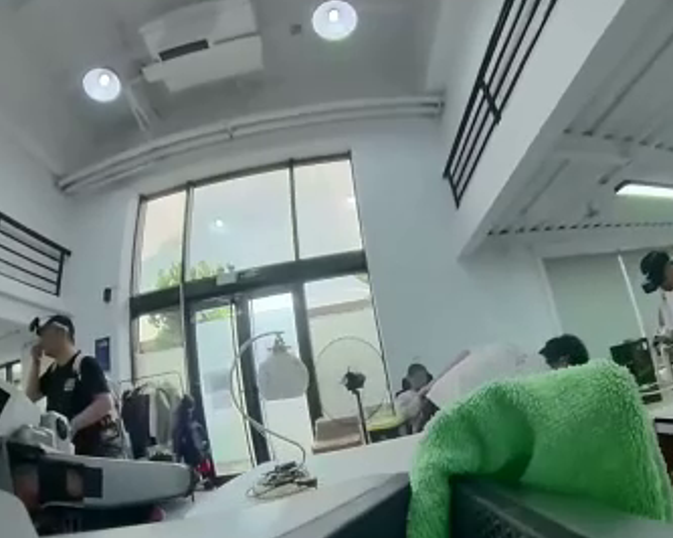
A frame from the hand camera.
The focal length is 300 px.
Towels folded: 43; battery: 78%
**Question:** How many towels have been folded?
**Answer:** 43 towels have been folded.

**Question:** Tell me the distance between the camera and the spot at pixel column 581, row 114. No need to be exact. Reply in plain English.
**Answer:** About 6 feet.

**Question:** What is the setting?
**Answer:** It is a bright, high-ceilinged indoor workspace with tall windows.

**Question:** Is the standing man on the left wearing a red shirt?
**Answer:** No, his shirt is black.

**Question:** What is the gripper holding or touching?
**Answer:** A fuzzy green cloth

